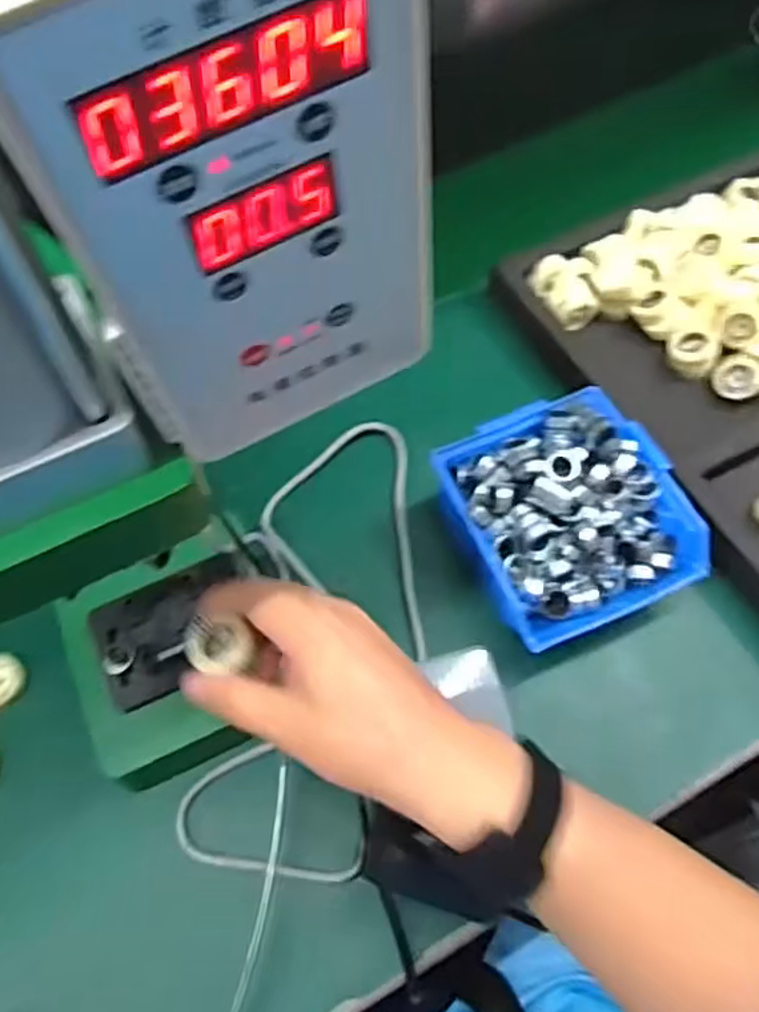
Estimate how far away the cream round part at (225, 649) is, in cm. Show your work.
Edges: (183, 645), (259, 645)
Real size: about 3.8 cm
Size in pixels = 259 - 183 = 76 px
Focal length: about 770 px
Distance from the camera = focal length * real size / size in pixels = 770 * 3.8 / 76 = 38.5 cm
